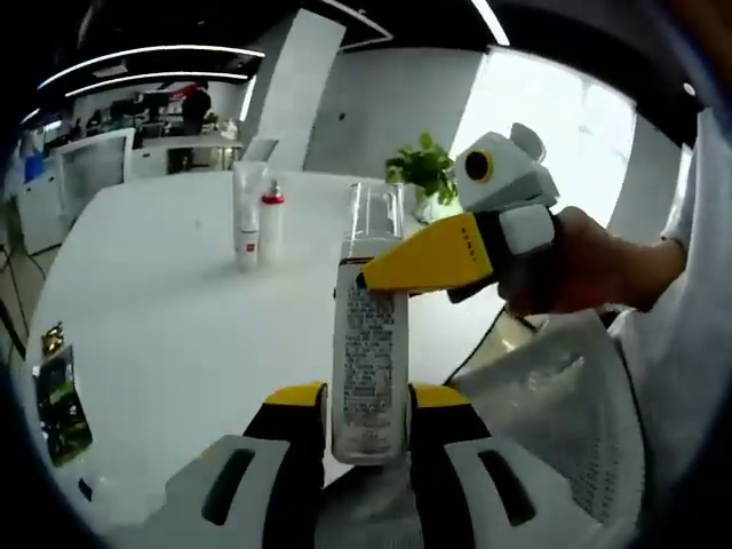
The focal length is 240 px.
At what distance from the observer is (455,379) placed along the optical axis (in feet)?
1.040

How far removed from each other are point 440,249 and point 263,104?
293.9 cm

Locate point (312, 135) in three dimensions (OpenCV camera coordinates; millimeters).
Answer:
(-905, -2171, 3290)

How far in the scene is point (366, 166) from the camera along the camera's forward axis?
114.01 inches

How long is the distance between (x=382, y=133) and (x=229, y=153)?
8.142 feet

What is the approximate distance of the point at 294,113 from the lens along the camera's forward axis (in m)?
2.321

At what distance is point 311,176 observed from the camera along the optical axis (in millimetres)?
1166

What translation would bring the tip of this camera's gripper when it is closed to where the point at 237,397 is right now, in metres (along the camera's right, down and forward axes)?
(-0.141, 0.082, 0.084)

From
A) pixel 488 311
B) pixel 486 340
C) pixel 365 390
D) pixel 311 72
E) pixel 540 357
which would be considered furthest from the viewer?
pixel 311 72

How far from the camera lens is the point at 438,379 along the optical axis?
31.6cm

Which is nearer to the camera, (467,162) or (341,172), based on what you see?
(467,162)

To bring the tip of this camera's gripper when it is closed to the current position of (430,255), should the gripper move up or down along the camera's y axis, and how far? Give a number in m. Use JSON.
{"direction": "up", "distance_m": 0.057}

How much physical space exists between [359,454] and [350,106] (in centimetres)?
361.9

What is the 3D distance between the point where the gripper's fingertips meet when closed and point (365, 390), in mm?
44

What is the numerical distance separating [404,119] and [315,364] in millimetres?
2908

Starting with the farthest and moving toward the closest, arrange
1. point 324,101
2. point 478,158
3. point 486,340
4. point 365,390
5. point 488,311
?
point 324,101, point 488,311, point 486,340, point 478,158, point 365,390

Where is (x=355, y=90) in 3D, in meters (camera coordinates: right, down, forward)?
(-0.215, -2.542, 2.667)

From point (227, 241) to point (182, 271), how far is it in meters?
0.135

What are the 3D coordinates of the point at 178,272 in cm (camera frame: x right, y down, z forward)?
(-33.1, -0.2, 32.3)

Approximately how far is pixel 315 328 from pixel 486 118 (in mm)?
2589

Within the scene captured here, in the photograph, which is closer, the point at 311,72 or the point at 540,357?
the point at 540,357

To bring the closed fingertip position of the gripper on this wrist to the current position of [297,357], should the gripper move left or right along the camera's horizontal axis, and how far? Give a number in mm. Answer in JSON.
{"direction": "left", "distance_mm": 89}

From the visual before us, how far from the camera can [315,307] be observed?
373 mm

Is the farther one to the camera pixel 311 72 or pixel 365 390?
pixel 311 72

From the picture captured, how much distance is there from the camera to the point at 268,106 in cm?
204.6

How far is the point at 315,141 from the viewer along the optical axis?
3.315 metres

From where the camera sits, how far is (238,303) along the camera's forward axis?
1.058 ft
